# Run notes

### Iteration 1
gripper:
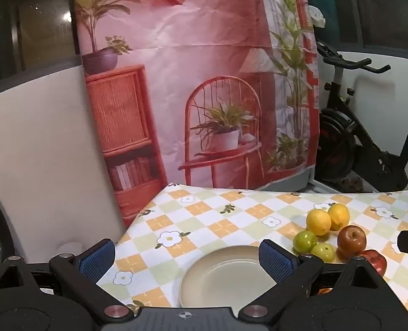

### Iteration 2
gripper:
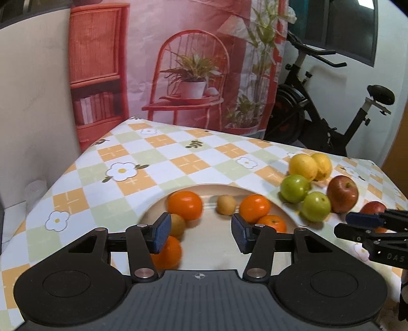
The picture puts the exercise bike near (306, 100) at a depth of 1.152 m.
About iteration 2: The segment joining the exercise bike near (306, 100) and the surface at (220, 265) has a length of 1.356 m.
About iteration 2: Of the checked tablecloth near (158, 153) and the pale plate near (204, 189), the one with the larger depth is the checked tablecloth.
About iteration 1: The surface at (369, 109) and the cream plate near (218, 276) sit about 1.616 m from each other.
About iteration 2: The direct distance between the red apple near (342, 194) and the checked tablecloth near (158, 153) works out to 0.350 m.
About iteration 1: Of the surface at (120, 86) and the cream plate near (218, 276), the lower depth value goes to the cream plate near (218, 276).
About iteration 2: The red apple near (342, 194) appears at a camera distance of 0.252 m.
